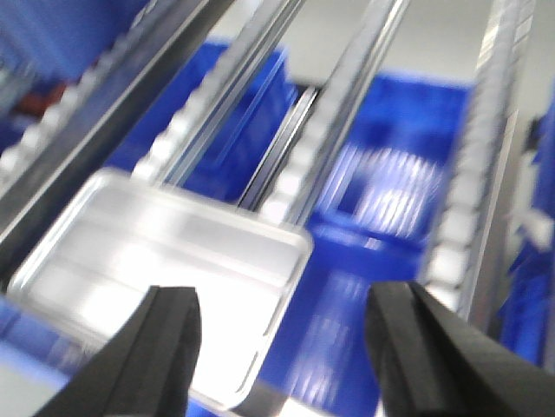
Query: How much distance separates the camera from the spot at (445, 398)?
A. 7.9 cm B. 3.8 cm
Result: A. 7.9 cm
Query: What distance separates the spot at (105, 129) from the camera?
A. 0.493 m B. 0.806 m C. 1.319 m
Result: A. 0.493 m
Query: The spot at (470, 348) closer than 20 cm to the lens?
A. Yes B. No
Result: A. Yes
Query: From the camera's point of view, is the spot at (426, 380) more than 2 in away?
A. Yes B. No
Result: A. Yes
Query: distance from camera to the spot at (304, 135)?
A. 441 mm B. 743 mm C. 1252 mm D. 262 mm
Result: A. 441 mm
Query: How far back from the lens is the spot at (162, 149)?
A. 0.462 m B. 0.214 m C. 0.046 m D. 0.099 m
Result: A. 0.462 m
